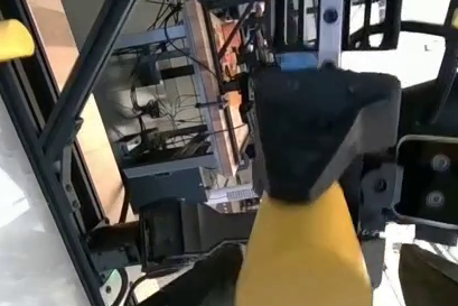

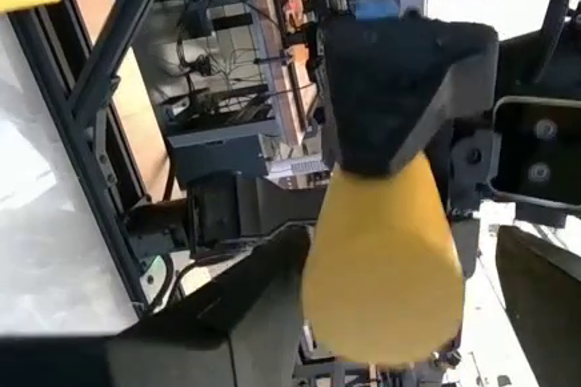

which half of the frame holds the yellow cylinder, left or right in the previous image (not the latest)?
Right.

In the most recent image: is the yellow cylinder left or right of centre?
Right.

